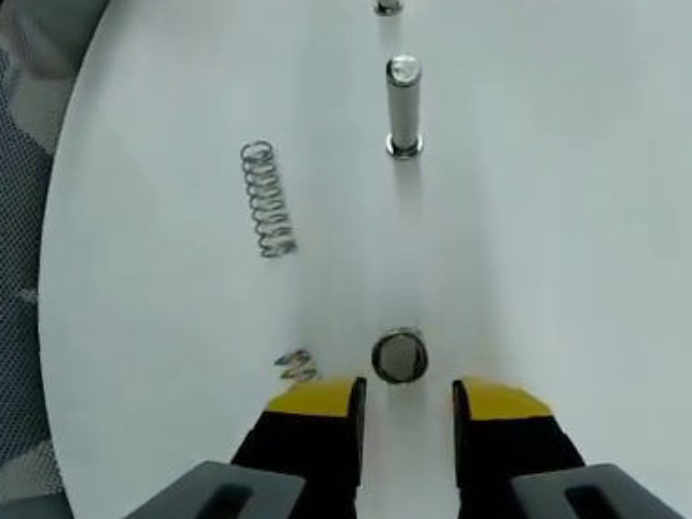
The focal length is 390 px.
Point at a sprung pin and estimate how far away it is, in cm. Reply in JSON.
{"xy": [399, 356], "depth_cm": 14.8}
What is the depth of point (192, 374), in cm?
14.6
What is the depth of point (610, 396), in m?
0.141
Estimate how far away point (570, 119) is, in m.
0.178
